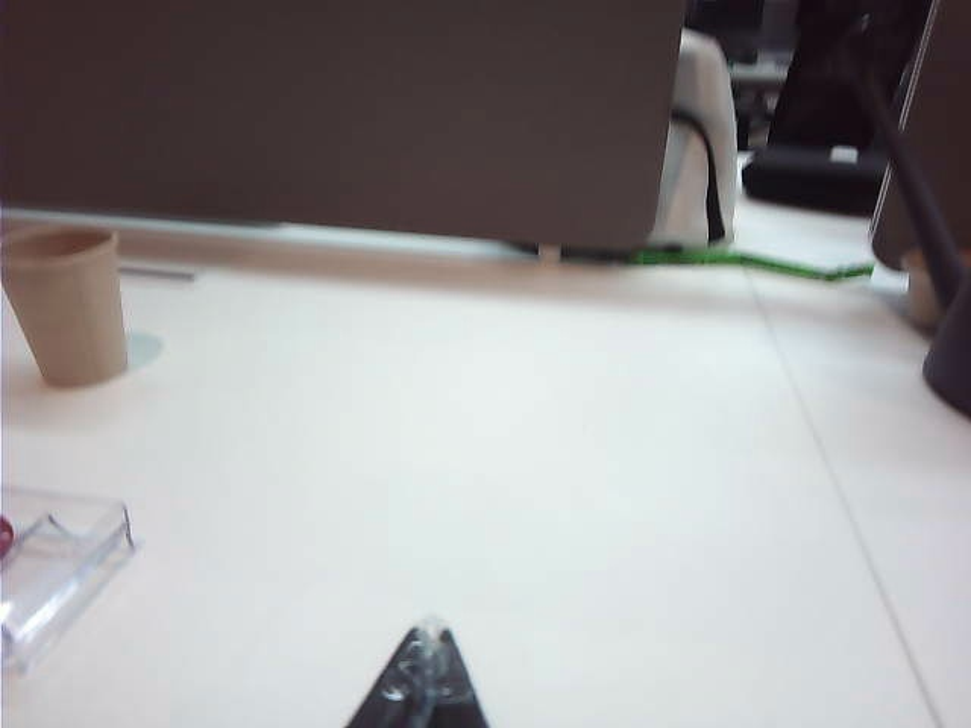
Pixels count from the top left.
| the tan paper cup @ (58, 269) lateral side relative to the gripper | Left. |
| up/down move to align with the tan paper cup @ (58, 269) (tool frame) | 0.09m down. |
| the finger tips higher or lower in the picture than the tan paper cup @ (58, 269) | Lower. |
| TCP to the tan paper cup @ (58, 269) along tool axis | 0.33m. |
